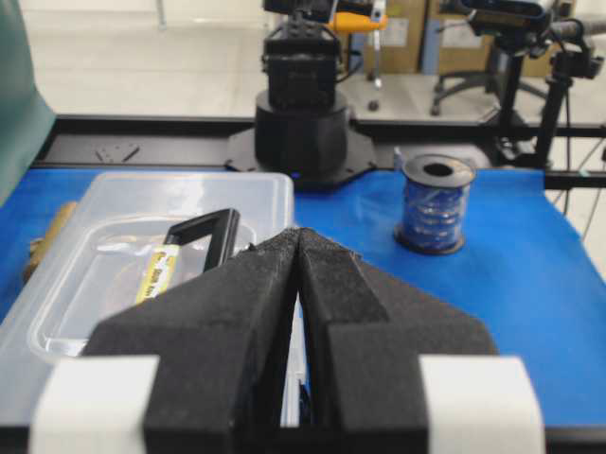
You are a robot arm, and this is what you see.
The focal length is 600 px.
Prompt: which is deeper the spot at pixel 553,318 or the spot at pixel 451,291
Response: the spot at pixel 451,291

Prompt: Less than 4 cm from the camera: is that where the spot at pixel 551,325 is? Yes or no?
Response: no

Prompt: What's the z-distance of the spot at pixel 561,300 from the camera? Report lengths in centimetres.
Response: around 10.5 cm

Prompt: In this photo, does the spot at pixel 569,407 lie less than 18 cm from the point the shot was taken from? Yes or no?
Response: yes

